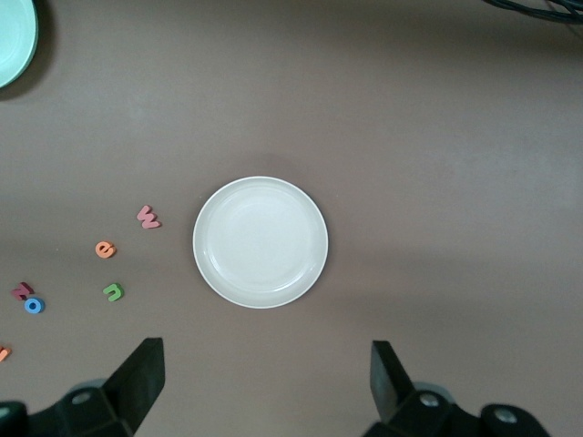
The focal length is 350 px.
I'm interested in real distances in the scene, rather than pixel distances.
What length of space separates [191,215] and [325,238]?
0.675 ft

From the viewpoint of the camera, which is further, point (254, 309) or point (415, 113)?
point (254, 309)

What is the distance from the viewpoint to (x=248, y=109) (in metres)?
0.52

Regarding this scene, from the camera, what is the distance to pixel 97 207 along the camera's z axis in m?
0.53

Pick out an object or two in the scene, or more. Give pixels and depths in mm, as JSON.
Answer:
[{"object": "beige plate", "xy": [261, 242], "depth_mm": 537}]

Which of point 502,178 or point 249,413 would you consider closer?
point 502,178

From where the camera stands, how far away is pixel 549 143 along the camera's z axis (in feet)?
1.73

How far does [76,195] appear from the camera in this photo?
1.743 feet

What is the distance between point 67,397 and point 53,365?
0.60 m

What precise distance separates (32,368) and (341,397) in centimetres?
50.8

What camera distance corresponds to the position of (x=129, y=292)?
21.79 inches

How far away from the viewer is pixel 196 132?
1.706 ft

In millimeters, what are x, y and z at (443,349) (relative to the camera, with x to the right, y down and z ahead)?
(242, 210, 568)

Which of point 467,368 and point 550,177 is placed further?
point 467,368

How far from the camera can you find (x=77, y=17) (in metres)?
0.50

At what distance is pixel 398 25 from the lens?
502 millimetres

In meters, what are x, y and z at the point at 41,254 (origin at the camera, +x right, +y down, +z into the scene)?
(-0.393, 0.054, 0.544)

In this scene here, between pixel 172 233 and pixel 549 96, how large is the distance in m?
0.60
